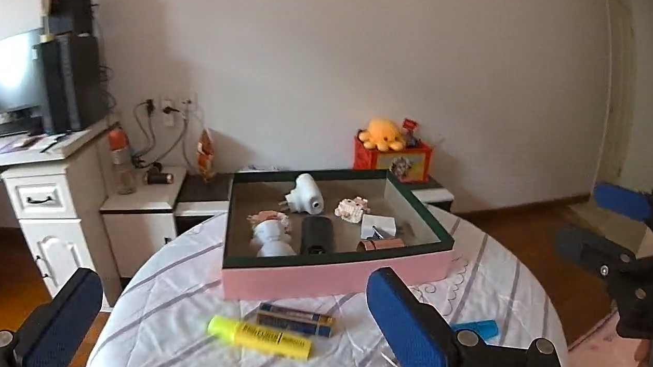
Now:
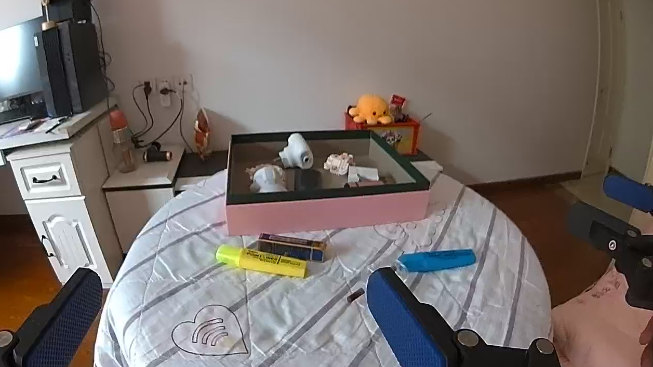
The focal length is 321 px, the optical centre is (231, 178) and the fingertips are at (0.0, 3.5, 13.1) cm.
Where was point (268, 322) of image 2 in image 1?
out of view
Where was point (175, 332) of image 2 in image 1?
out of view
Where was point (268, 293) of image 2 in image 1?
out of view
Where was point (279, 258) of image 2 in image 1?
[280, 335]
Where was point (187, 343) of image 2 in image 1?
out of view
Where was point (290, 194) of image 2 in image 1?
[296, 258]
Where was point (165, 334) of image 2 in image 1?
out of view
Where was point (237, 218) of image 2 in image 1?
[234, 283]
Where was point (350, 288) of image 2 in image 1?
out of view
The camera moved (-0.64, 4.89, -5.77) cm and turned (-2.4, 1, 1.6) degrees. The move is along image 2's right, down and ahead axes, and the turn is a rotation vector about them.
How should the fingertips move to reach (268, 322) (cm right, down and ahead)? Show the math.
In image 1: out of view, so can't triangulate
Depth by eye: about 27.1 cm
Right of the camera: about 3.4 cm
Down from the camera: about 13.2 cm
Offset = (right, down, depth) - fingertips = (3.4, 13.2, 27.1) - (0.0, 3.5, 13.1) = (3.4, 9.7, 14.0) cm
Is that point where the fingertips would close? no
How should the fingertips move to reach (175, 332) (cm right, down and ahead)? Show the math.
In image 1: out of view, so can't triangulate
Depth by eye: about 26.6 cm
Right of the camera: about -5.1 cm
Down from the camera: about 14.1 cm
Offset = (right, down, depth) - fingertips = (-5.1, 14.1, 26.6) - (0.0, 3.5, 13.1) = (-5.1, 10.6, 13.5) cm
Is that point where the fingertips would close? no
